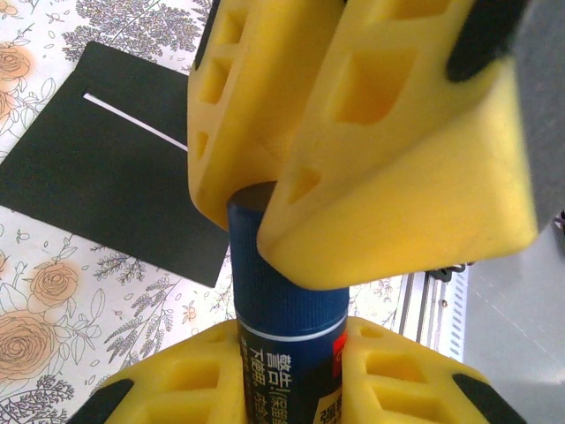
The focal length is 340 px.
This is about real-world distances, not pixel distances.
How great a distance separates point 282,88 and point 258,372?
6.0cm

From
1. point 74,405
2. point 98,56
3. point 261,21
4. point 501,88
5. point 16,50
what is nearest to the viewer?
point 501,88

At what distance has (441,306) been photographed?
1.464ft

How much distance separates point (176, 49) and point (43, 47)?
11.5 cm

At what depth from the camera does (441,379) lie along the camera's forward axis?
6.2 centimetres

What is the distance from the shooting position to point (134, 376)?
0.216 feet

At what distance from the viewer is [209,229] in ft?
1.000

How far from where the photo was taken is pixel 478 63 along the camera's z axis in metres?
0.034

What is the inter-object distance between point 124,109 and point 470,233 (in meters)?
0.314

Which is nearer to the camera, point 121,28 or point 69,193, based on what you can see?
point 69,193

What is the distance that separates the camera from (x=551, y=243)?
0.696 metres

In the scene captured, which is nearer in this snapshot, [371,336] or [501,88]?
[501,88]

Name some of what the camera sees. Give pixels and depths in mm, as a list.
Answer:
- envelope [106,185]: 269 mm
- glue stick [287,309]: 63 mm

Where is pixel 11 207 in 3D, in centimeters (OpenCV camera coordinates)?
(-18.8, -0.4, 23.2)

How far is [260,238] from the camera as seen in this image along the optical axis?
5.4cm

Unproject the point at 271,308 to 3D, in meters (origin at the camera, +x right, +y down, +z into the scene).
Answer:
(-0.003, 0.018, 0.064)

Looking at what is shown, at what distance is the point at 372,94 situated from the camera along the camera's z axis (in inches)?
1.93

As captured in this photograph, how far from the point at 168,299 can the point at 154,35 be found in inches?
10.12
